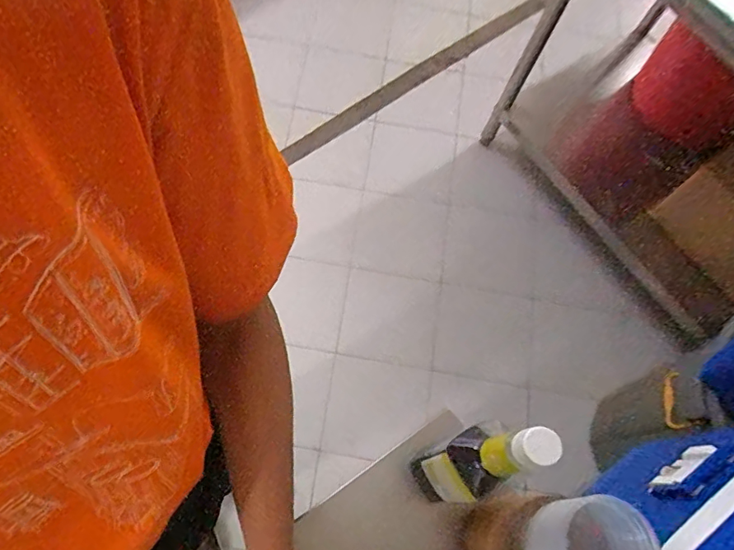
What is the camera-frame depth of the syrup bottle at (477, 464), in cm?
45.5
